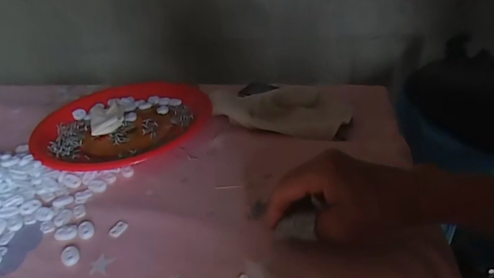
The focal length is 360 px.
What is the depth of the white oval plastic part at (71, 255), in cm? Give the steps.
Edges: (70, 245), (70, 266)
Real span ≈ 2.0 cm
Span in pixels = 266 − 245 = 21 px
Distance = focal length × real span ÷ span in pixels = 360 × 2.0 ÷ 21 = 34.3 cm
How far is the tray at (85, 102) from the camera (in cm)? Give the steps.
Edges: (28, 149), (211, 103)
Real span ≈ 30.1 cm
Span in pixels = √((211 − 28)² + (149 − 103)²) = 189 px
Distance = focal length × real span ÷ span in pixels = 360 × 30.1 ÷ 189 = 57.3 cm
